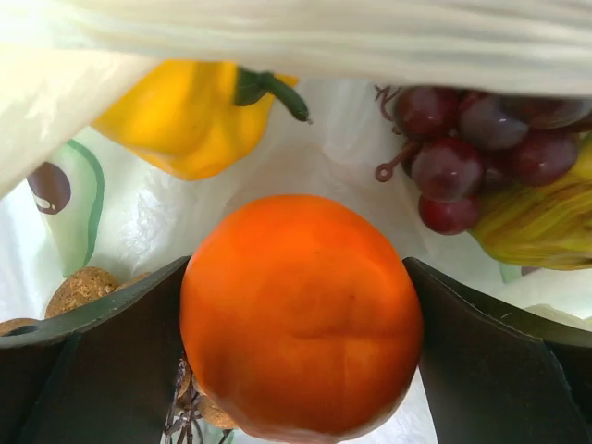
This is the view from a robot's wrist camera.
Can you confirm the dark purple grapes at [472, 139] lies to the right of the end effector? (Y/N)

Y

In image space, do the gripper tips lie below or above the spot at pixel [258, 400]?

above

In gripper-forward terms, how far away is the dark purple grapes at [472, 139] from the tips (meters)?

0.007 m

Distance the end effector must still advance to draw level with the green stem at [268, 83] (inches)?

0.9 in

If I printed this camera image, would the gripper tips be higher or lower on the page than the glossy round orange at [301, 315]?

higher

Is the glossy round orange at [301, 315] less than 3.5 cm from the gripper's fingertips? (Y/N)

N

